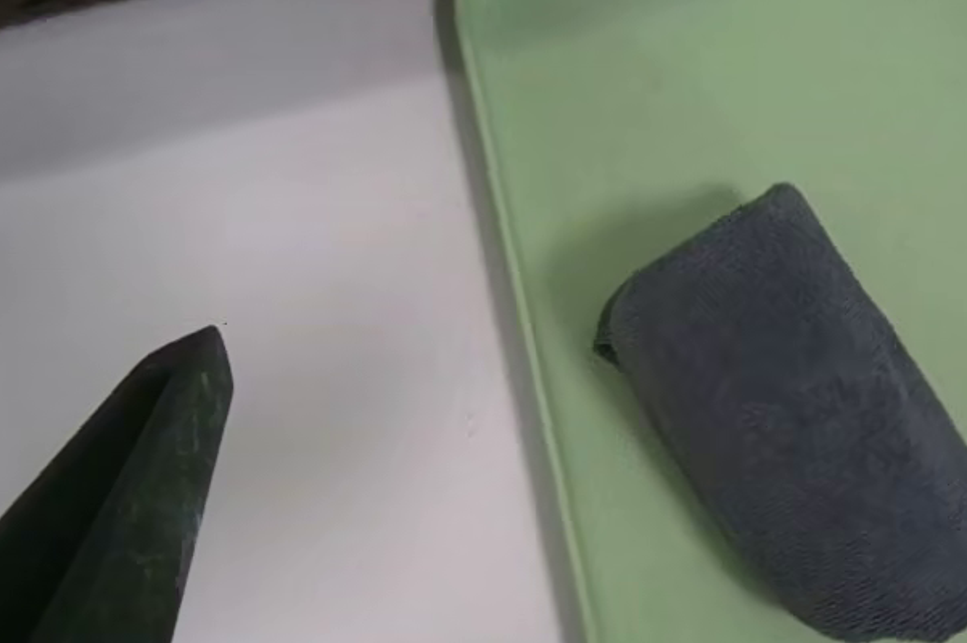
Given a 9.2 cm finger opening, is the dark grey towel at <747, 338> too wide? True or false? False
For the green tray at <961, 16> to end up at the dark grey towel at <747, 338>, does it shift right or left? Left
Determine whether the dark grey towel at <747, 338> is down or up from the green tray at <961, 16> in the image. Down
